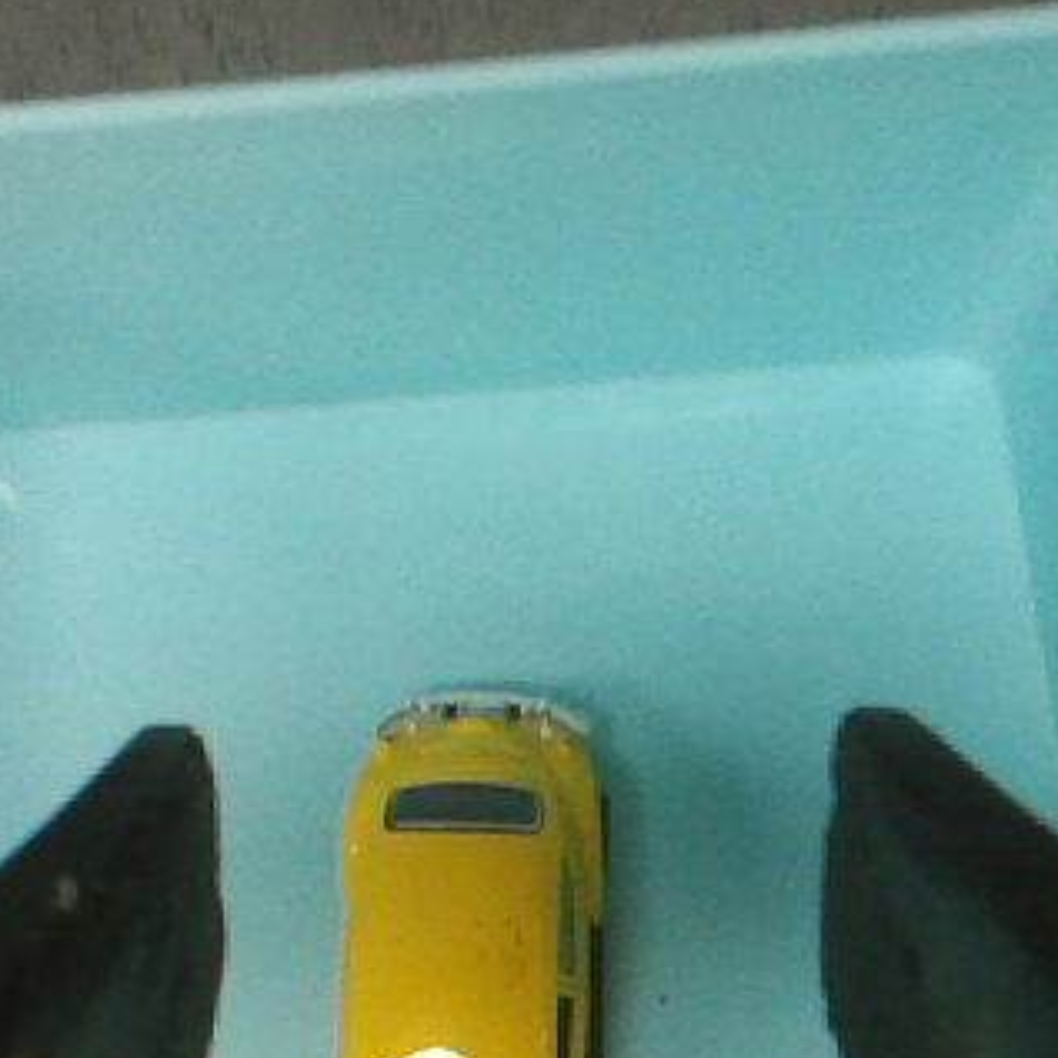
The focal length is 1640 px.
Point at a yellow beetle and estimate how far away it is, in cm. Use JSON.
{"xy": [462, 1032], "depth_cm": 24.8}
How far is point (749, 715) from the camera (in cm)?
29.9
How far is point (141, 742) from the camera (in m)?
0.108
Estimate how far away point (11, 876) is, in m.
0.088
